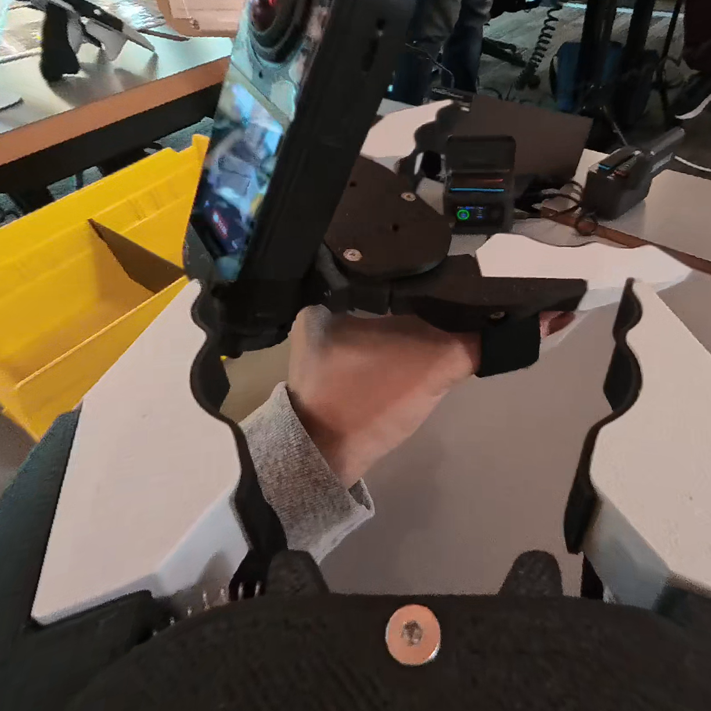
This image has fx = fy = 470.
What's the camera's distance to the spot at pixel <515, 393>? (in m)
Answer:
approximately 0.363 meters
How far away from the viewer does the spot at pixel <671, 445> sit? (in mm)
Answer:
approximately 71 millimeters
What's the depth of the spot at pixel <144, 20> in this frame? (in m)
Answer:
approximately 0.954 meters
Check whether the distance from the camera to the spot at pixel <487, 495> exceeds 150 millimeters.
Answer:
yes
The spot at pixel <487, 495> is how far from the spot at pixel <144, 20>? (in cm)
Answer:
approximately 112.6 centimeters
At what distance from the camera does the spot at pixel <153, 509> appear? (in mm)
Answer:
approximately 75 millimeters
